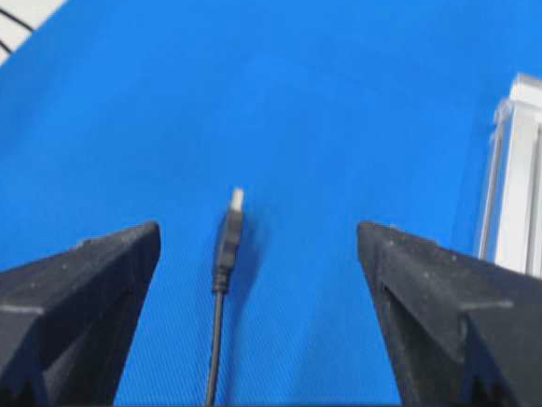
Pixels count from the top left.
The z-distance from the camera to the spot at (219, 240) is 0.247 meters.
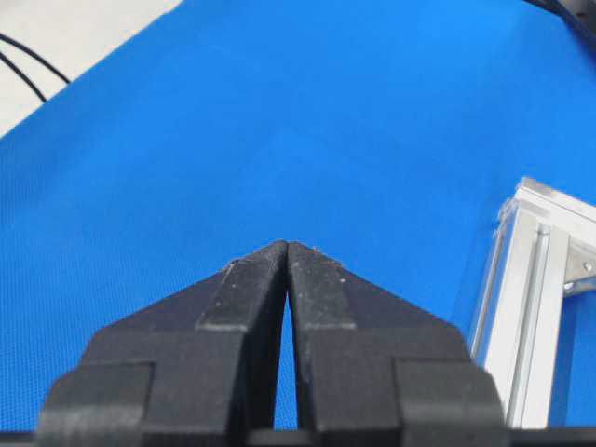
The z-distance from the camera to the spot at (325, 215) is 0.312 meters.
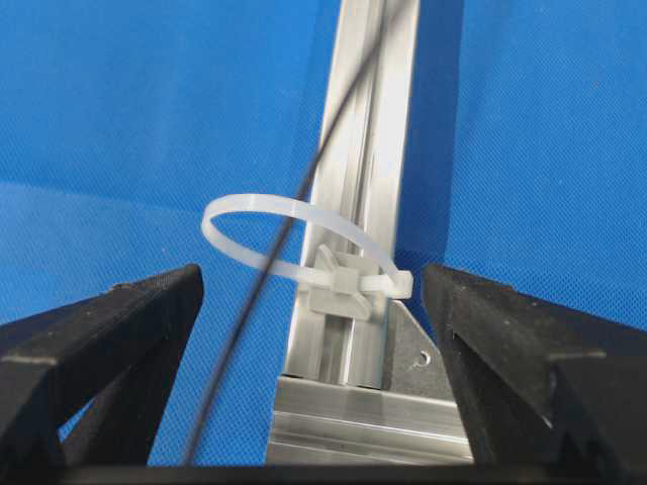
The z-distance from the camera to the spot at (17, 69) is 0.259 meters.
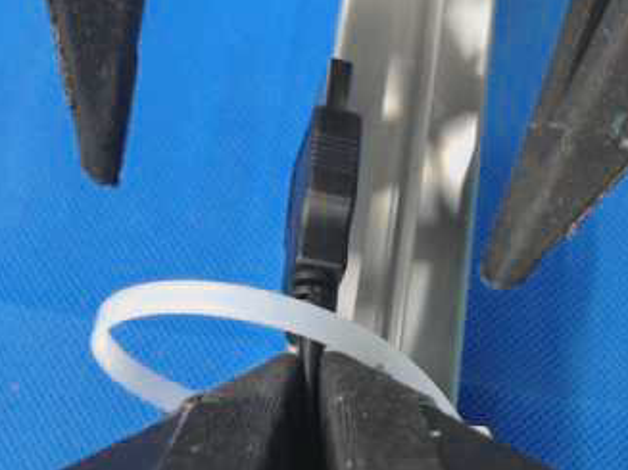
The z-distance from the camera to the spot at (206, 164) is 0.257 meters.
